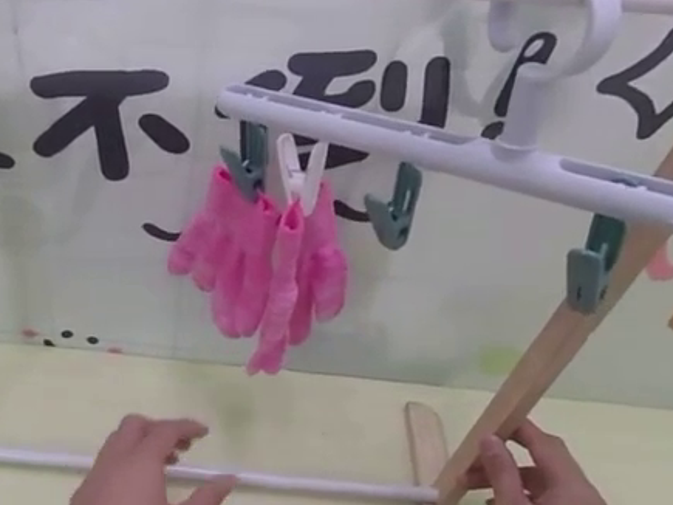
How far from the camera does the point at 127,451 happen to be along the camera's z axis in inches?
17.60

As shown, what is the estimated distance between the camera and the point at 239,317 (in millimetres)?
570

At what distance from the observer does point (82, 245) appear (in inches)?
23.24

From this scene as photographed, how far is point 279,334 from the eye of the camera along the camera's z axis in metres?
0.534

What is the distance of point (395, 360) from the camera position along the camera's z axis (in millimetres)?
744

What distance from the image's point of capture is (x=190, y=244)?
0.588 metres

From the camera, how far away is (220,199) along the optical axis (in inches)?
21.04

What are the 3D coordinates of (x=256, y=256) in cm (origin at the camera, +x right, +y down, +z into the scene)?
(-5.6, 0.3, 52.6)

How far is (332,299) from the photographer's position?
1.847ft

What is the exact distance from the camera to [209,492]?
0.458 metres

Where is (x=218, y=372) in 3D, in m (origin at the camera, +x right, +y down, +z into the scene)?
(-0.115, 0.131, 0.719)
